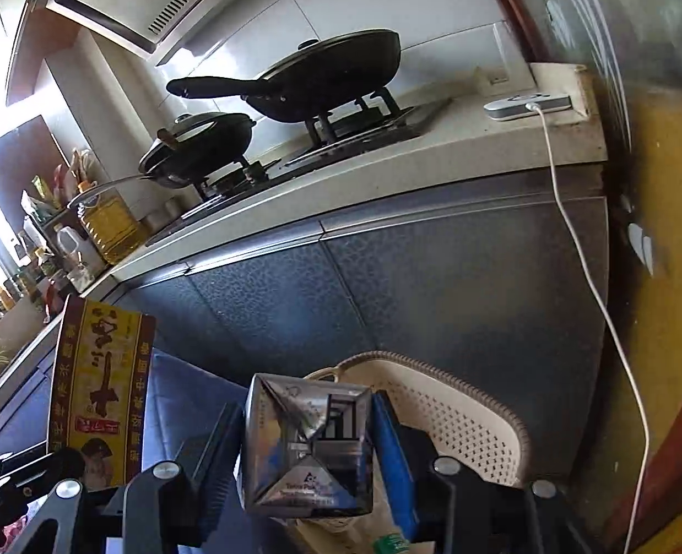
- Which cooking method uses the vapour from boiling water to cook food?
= Steaming
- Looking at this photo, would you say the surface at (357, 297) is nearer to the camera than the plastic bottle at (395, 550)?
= no
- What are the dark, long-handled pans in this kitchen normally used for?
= Frying or cooking food
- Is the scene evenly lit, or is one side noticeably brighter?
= The lighting is uneven, with the brightest light at the far left edge of the image.
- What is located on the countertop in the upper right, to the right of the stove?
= It is a flat white device with a white cable plugged into it.
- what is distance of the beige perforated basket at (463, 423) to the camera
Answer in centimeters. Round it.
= 35
